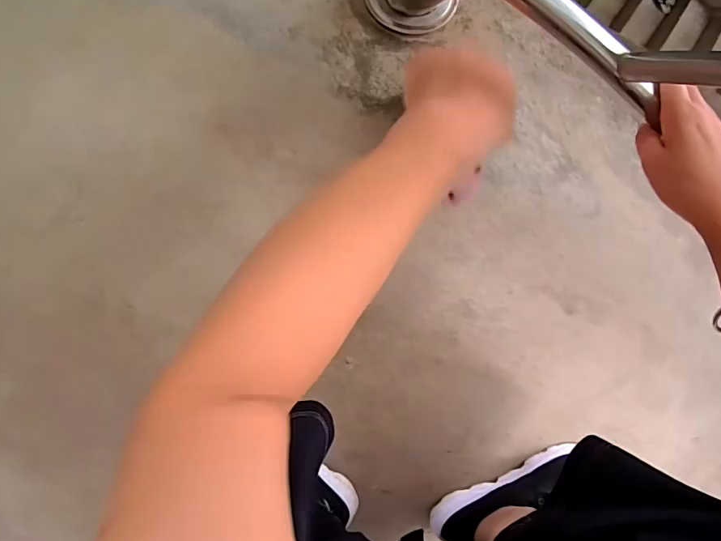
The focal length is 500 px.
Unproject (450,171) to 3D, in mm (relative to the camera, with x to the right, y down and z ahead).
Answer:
(53, -60, 292)

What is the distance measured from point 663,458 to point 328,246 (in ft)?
2.43

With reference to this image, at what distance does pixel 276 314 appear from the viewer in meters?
0.23

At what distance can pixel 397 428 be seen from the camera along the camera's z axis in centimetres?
54.8

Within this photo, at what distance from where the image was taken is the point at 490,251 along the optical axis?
49.8 cm

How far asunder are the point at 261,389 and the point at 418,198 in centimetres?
13.5

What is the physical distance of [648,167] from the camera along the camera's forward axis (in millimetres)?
305

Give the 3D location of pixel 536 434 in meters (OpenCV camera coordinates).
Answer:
(0.229, 0.205, 0.590)

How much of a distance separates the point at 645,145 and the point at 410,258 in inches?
9.76

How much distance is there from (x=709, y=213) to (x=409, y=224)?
193mm

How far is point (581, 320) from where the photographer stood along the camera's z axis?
1.797 feet

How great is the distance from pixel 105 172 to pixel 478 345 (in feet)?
1.39

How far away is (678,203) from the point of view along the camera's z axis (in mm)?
286

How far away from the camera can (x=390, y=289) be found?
1.634ft

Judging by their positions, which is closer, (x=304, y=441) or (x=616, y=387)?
(x=304, y=441)

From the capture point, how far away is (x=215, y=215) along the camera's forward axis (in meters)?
0.46

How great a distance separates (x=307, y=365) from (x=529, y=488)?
0.43 m

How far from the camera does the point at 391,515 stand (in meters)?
0.60

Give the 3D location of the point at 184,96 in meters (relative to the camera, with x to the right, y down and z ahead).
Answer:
(-0.156, -0.163, 0.413)
